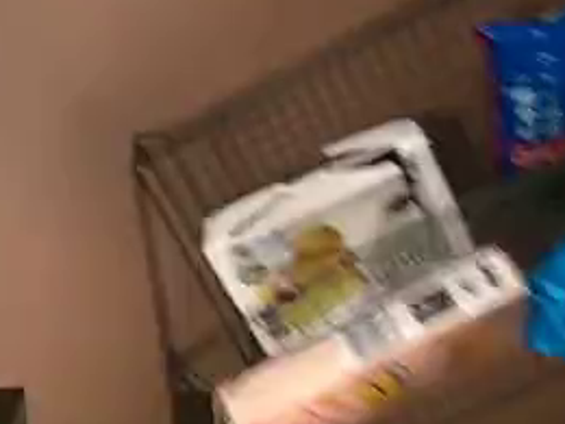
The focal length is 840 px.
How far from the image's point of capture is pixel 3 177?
0.57 m

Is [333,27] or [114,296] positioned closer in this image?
[333,27]

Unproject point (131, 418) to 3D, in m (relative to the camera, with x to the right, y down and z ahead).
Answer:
(-0.116, 0.157, 0.647)

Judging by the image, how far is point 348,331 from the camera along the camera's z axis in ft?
1.38

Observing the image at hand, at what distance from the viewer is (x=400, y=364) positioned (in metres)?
0.43

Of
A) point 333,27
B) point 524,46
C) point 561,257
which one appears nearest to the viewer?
point 561,257

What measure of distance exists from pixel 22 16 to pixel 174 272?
0.689 feet

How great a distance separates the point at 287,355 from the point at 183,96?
0.705 feet

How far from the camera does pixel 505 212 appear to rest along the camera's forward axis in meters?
0.61

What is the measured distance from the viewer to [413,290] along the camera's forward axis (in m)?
0.42

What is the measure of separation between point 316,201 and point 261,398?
0.16m

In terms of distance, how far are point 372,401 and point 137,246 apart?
0.723 ft

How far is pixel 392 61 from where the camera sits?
1.883 ft

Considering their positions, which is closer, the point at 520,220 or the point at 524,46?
the point at 524,46

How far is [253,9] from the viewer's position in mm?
551

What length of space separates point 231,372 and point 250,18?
26.3cm

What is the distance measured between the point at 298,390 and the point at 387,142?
19.5 centimetres

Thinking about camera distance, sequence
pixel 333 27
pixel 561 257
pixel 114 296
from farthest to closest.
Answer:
pixel 114 296 > pixel 333 27 > pixel 561 257

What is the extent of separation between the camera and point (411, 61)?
0.58 m

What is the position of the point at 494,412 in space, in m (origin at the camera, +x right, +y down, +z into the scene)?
(0.155, 0.148, 0.679)

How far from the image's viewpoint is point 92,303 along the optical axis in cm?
61.1

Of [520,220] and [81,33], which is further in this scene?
[520,220]

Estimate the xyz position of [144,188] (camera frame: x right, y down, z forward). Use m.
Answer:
(-0.096, -0.017, 0.583)
